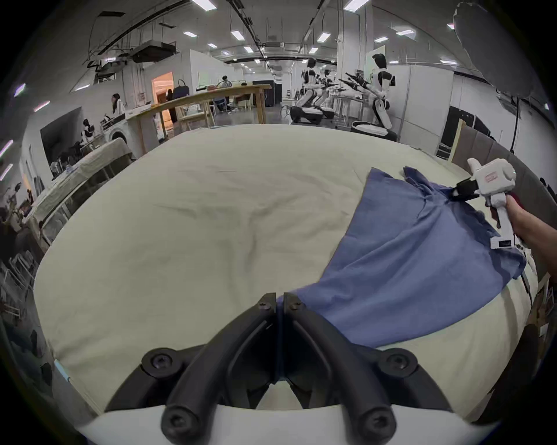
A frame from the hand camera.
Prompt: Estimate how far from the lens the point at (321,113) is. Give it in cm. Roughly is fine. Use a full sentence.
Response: Along the camera's viewing axis, the point at (321,113) is 292 cm out.

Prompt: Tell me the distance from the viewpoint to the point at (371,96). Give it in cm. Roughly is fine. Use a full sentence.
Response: In camera coordinates, the point at (371,96) has a depth of 167 cm.

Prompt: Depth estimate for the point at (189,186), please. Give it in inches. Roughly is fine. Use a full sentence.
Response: Measured from the camera, the point at (189,186) is 9 in away.

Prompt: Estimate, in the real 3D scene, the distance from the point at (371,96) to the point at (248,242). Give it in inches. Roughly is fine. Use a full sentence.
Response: A string stretched from the point at (371,96) to the point at (248,242) would measure 108 in.

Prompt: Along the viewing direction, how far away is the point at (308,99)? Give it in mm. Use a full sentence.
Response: The range from the camera to the point at (308,99) is 2846 mm.

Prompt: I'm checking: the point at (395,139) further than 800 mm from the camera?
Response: yes

